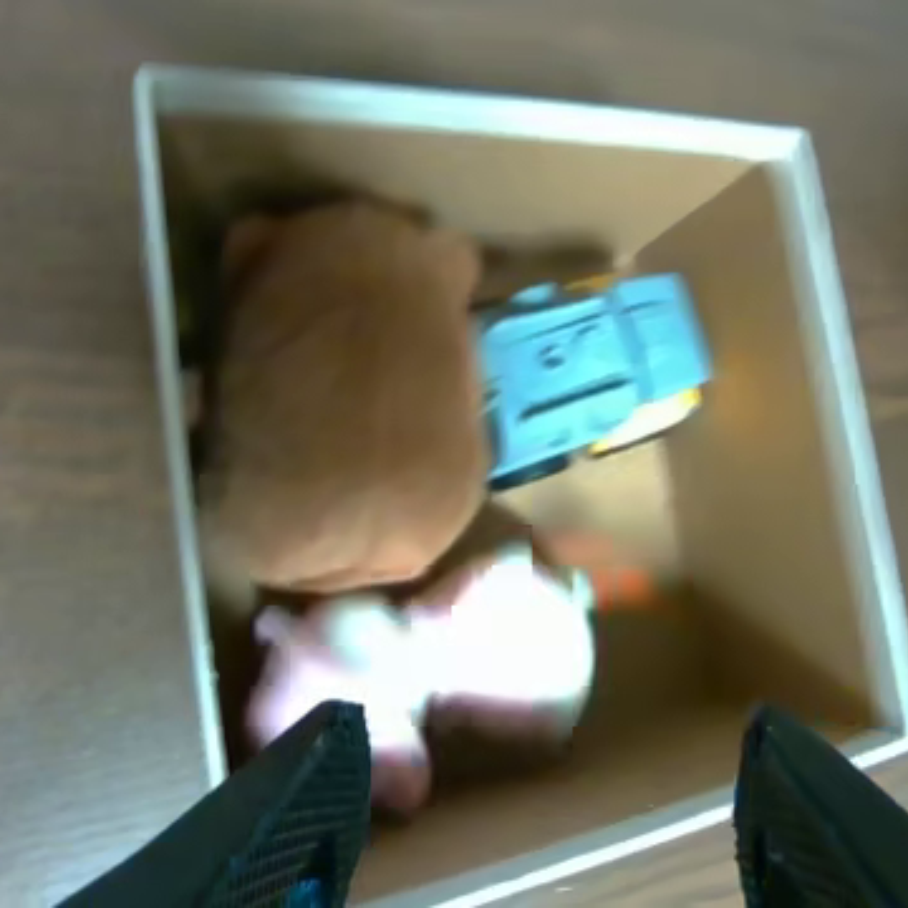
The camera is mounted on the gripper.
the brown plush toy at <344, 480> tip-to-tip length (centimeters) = 10.1
